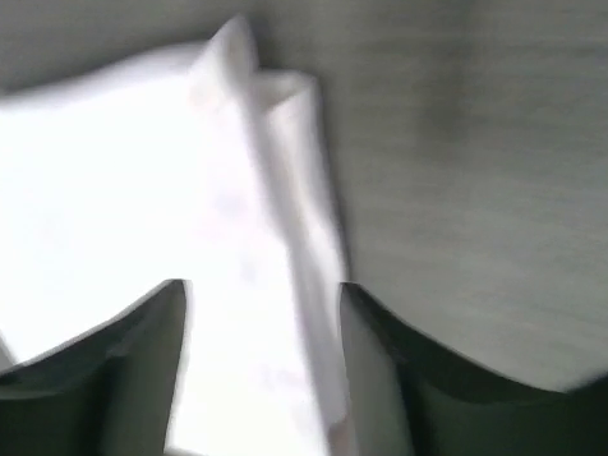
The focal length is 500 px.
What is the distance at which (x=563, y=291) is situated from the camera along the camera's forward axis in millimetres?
196

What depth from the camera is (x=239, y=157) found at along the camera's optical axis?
209mm

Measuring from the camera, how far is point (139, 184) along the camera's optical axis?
0.783ft

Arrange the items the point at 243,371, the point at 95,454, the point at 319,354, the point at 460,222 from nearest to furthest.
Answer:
the point at 95,454 → the point at 460,222 → the point at 319,354 → the point at 243,371

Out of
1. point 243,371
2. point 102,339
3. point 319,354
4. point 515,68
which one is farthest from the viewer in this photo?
point 243,371

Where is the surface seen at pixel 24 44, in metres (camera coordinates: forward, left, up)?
(0.260, 0.152, 0.100)

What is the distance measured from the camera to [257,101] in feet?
0.67

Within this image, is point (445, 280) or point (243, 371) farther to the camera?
point (243, 371)

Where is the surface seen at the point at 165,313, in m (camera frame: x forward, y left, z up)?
(0.111, 0.031, -0.019)

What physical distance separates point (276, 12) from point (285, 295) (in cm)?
12.4

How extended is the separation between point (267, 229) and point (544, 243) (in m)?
0.11

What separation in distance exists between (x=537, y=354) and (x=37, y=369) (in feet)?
0.64

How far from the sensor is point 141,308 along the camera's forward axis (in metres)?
0.11

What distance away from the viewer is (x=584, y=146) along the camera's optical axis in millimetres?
173

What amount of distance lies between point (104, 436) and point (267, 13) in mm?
174

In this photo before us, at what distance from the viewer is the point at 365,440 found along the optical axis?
105 millimetres

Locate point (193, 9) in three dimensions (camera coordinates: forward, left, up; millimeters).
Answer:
(212, 48, 94)

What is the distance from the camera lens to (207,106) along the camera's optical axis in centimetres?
20.4

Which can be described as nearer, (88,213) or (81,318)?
(88,213)

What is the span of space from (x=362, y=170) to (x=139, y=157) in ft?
0.34

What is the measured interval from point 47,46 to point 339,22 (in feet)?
0.54

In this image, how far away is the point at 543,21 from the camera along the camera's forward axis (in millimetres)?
164
